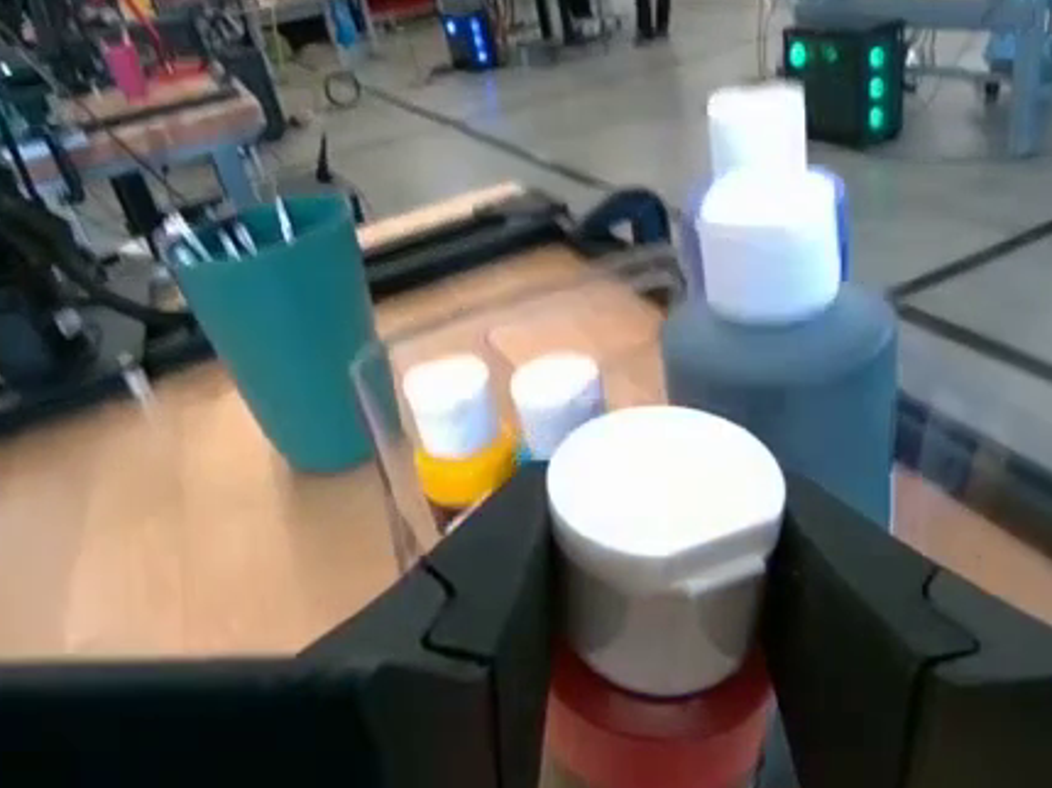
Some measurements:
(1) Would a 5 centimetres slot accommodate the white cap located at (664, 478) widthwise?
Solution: yes
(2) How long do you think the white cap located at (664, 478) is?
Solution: 3.4 centimetres
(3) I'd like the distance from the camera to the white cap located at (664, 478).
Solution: 9.0 centimetres
